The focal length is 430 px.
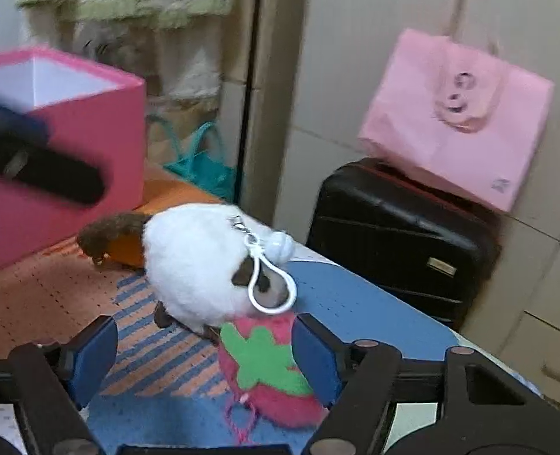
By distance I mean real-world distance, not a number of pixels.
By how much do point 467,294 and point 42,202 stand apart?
690 mm

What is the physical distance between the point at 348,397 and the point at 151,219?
198mm

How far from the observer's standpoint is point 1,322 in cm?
22.2

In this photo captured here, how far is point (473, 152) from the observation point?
713mm

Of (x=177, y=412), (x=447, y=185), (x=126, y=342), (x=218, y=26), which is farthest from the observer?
(x=218, y=26)

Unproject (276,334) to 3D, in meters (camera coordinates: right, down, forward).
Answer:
(-0.001, 0.052, 0.212)

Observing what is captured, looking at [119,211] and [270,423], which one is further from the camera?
[119,211]

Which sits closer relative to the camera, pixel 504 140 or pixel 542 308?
pixel 504 140

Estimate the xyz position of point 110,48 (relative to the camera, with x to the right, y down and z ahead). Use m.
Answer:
(-0.587, -0.650, 1.387)

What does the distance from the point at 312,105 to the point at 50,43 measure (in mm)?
644

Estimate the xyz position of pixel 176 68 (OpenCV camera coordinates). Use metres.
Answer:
(-0.288, -0.463, 1.184)

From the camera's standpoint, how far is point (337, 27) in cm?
89.4

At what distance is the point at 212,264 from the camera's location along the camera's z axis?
0.753 ft

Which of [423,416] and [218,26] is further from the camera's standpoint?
[218,26]

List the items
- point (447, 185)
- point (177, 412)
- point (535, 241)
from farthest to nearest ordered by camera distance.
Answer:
point (535, 241) → point (447, 185) → point (177, 412)

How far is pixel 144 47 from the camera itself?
1.29 meters

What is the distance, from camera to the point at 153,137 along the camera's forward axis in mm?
1132

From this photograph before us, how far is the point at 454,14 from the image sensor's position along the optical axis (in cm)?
74.7

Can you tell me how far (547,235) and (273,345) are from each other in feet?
2.76

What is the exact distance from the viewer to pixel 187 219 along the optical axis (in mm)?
242

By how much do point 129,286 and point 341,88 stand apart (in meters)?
0.80

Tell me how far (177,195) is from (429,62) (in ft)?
1.97

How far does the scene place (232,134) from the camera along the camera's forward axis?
1329 mm
